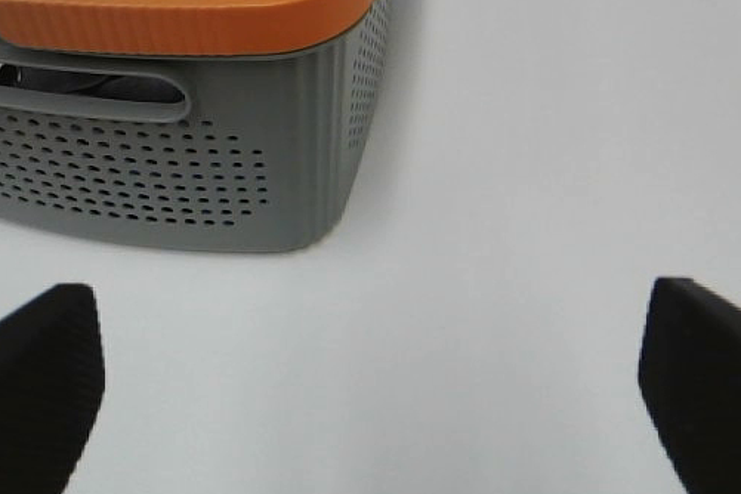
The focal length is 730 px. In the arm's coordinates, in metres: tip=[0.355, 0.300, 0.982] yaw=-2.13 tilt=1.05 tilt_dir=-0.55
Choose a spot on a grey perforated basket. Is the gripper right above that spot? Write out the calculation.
Grey perforated basket: at (184, 166)
Spot straight below the gripper: below the image
Error right in the image ≈ -0.087 m
Error up in the image ≈ 0.161 m
Image right, in the arm's axes = (cos(yaw), sin(yaw)) = (cos(-2.13), sin(-2.13)) = (-0.531, -0.848)
Image up, in the arm's axes = (-sin(yaw), cos(yaw)) = (0.848, -0.531)
Move = error right × image right + error up × image up = -0.087 × (-0.531, -0.848) + 0.161 × (0.848, -0.531) = (0.183, -0.012) m
Goal = tip + move = (0.355, 0.300) + (0.183, -0.012) = (0.538, 0.288) m
Length of the move = √(0.183² + (-0.012)²) = 0.183 m
Lined up (within 0.02 m)? 0.183 ≥ 0.02, so no
